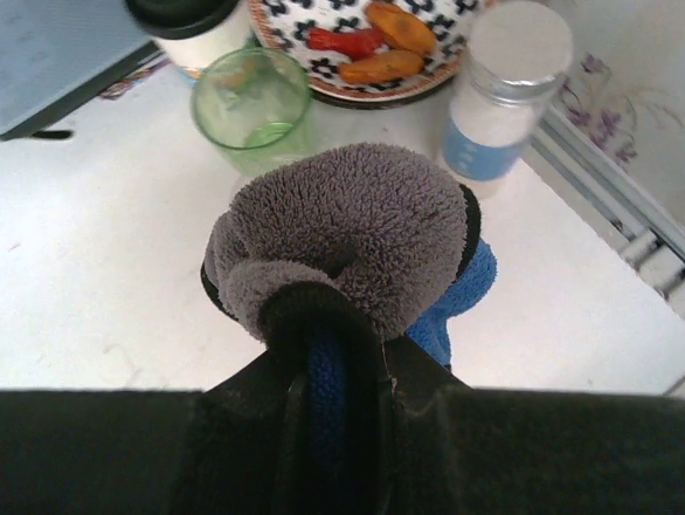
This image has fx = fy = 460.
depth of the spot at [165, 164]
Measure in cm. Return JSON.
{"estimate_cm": 41.2}
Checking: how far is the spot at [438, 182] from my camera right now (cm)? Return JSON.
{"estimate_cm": 11.5}
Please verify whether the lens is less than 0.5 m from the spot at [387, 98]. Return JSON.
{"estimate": true}
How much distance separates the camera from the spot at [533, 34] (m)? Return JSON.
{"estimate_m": 0.236}
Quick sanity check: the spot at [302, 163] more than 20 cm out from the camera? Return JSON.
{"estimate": false}
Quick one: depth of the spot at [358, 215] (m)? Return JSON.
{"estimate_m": 0.107}
